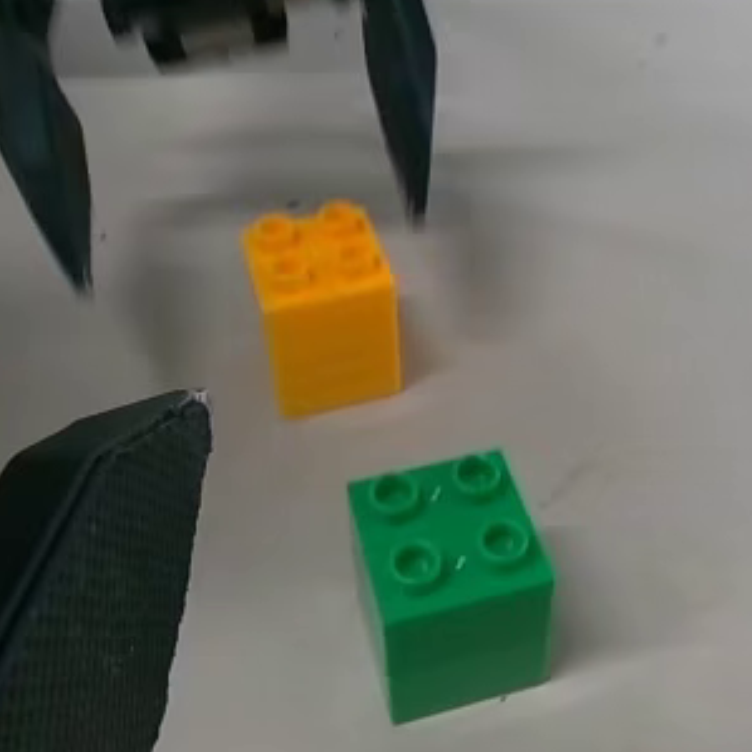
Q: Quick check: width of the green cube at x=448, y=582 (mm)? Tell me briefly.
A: Looks like 33 mm.
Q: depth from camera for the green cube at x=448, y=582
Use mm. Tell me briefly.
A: Somewhere near 168 mm.
